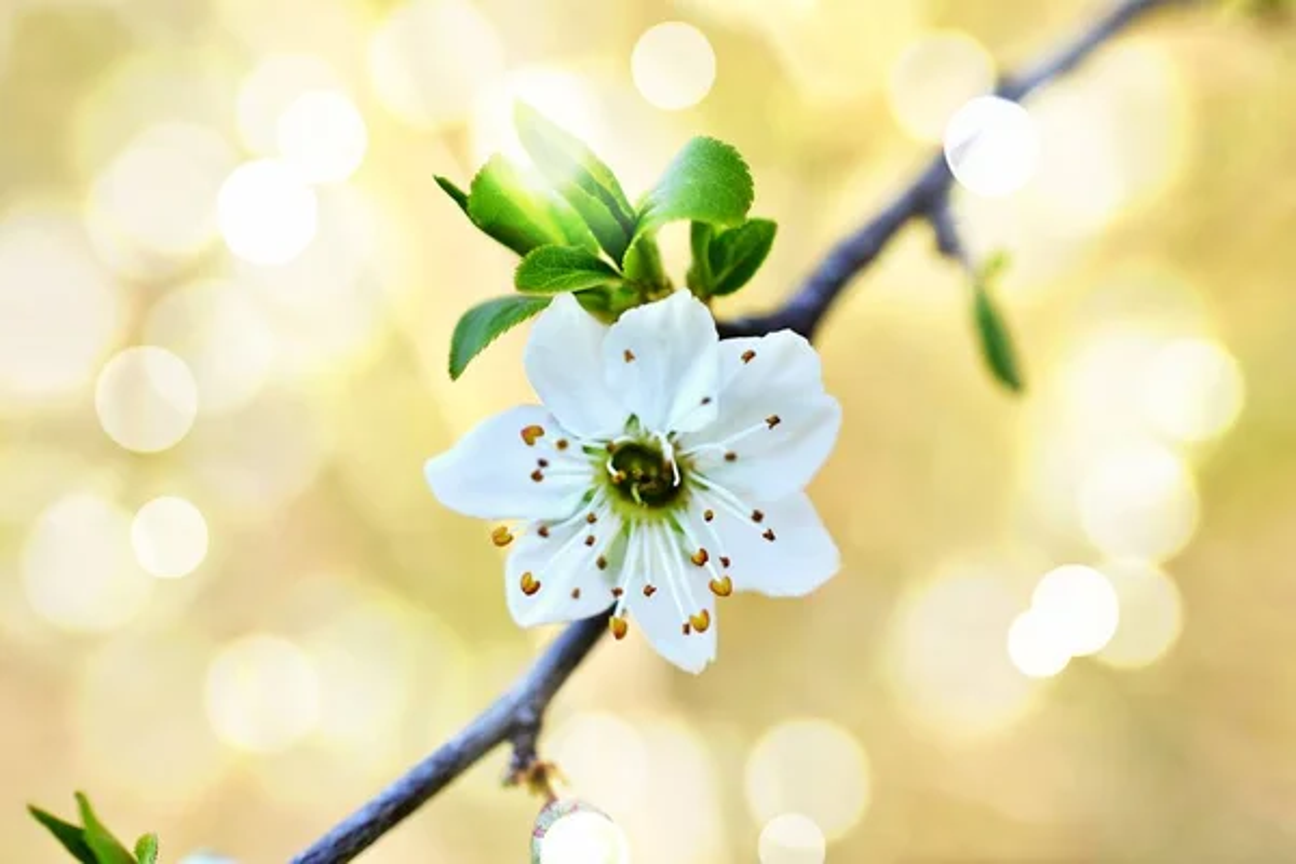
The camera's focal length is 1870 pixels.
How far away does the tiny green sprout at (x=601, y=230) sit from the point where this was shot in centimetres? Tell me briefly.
10.1 cm or so.
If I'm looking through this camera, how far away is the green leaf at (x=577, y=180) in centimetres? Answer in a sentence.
I'd estimate 10.1 cm.
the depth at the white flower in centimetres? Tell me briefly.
Depth: 10.7 cm.
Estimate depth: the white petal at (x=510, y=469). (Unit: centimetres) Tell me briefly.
10.3 cm.
